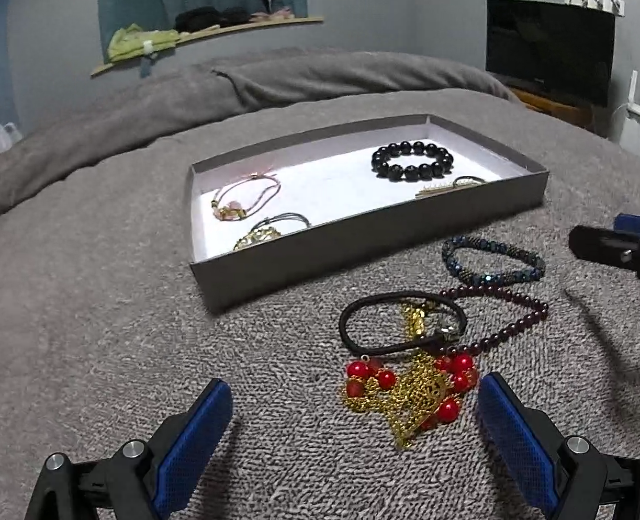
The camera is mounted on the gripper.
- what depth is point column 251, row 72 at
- approximately 650 mm
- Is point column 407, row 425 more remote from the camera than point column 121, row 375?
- no
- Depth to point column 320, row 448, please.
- approximately 107 mm
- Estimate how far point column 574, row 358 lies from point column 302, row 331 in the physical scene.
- approximately 141 mm
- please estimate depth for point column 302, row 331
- approximately 160 mm
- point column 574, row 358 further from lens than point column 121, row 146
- no
